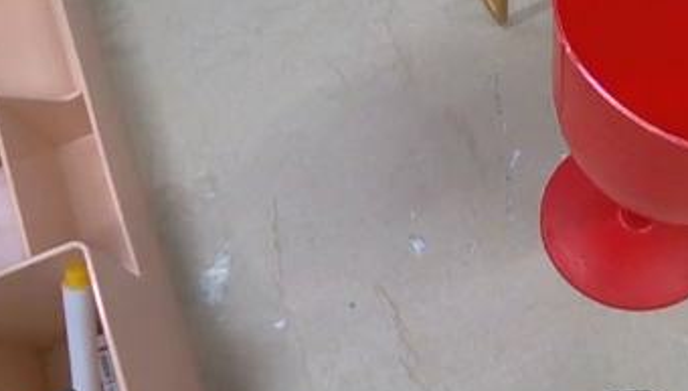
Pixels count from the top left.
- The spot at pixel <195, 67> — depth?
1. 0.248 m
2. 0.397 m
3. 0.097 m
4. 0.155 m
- 2
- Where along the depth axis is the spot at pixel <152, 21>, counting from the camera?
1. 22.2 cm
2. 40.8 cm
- 2
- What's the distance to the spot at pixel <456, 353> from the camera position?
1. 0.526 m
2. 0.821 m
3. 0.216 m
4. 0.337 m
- 4
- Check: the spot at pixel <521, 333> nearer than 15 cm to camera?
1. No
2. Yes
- 1
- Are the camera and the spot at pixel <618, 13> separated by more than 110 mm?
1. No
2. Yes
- 2
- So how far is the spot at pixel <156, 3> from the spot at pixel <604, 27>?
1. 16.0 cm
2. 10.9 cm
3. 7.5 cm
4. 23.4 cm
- 4
